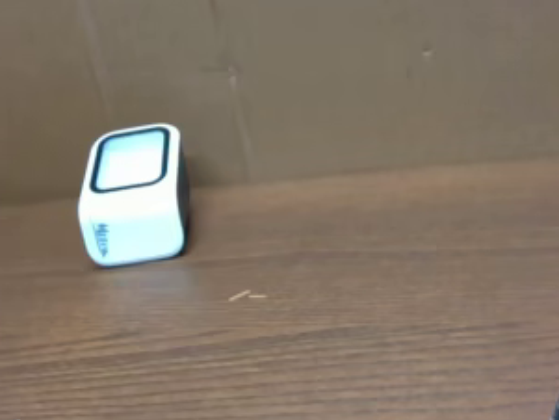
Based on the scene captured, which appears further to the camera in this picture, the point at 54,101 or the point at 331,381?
the point at 54,101

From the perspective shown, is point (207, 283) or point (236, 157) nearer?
point (207, 283)

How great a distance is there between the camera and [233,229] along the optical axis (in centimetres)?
56.6

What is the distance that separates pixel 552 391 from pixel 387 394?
0.288 ft

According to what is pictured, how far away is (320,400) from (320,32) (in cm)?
36.1

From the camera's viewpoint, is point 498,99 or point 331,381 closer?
point 331,381

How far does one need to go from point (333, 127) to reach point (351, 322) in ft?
0.862

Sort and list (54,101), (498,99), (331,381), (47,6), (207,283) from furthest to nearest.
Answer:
(54,101), (47,6), (498,99), (207,283), (331,381)

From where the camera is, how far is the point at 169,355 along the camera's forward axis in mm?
411

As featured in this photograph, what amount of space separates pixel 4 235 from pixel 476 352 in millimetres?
503

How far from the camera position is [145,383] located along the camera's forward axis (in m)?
0.389

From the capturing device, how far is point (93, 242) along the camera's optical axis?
52.2 centimetres

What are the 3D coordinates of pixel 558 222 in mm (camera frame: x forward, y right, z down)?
(483, 219, 10)

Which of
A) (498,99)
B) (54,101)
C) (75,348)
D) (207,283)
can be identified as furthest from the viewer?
(54,101)

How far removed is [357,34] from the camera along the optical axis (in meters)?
0.574

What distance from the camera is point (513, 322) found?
0.386 meters

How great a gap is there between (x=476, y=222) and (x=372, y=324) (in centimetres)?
15.4

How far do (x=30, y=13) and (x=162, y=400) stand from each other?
0.453 metres

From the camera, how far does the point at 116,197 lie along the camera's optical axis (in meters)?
0.519

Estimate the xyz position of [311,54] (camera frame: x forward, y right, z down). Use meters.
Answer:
(0.590, 0.030, -0.152)

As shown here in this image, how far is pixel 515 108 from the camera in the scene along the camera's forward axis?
57.9cm

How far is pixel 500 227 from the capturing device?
489 mm

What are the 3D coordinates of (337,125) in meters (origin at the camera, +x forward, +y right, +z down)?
(0.619, 0.058, -0.086)
